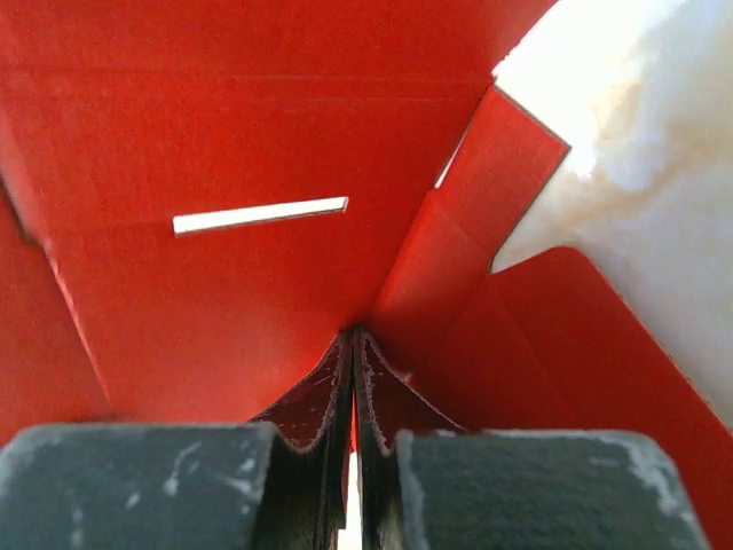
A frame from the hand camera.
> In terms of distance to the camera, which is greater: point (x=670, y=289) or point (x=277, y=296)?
point (x=277, y=296)
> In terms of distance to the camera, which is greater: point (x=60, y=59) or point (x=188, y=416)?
point (x=188, y=416)
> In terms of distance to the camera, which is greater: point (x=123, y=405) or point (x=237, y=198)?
point (x=123, y=405)
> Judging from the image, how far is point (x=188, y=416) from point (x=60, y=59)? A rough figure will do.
0.10 metres
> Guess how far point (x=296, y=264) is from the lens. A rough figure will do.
0.11 metres
